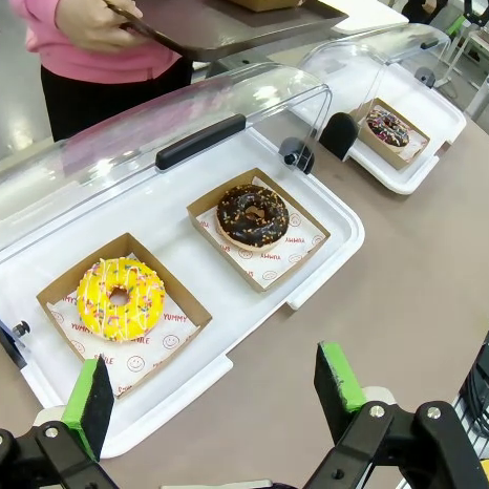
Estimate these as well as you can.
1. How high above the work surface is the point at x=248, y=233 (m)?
0.035
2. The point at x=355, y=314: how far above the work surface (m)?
0.000
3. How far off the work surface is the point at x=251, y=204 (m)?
0.034
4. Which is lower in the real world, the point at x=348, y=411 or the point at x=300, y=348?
point at x=300, y=348
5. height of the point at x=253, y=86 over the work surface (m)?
0.187
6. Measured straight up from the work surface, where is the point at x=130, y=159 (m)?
0.190
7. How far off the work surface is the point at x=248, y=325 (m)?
0.020
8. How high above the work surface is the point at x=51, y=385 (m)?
0.017
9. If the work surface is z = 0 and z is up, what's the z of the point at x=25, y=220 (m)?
0.183
